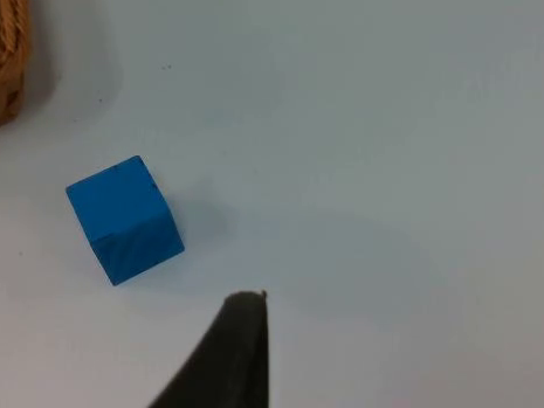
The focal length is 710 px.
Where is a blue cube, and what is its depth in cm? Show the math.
Position in the image: (124, 219)
Edge pixels: (102, 170), (150, 268)
Size in pixels = √((150 − 102)² + (268 − 170)²) = 109 px
True size ≈ 6.8 cm
Distance = focal length × true size / size in pixels = 710 × 6.8 / 109 = 44.3 cm
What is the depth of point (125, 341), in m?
0.420
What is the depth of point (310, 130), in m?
0.514
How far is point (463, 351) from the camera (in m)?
0.402
